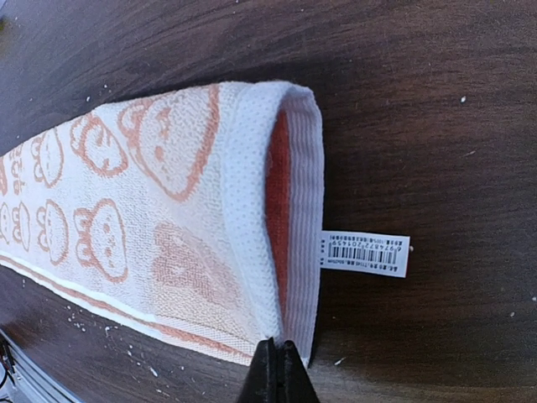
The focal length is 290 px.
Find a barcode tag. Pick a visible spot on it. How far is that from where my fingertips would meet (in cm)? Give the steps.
Where the fingertips would meet: pixel (277, 352), depth: about 9.2 cm
Barcode tag: pixel (365, 253), depth: about 10.3 cm
Ahead = object depth - fingertip depth = 10.3 - 9.2 = 1.1 cm
Right of the fingertips: about 3.3 cm
Down from the fingertips: about -3.4 cm
Distance = sqrt(ahead^2 + right^2 + down^2) = sqrt(1.1^2 + 3.3^2 + (-3.4)^2) = 4.9 cm
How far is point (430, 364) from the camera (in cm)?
9.3
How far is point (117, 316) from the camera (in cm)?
15.0
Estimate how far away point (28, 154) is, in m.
0.19
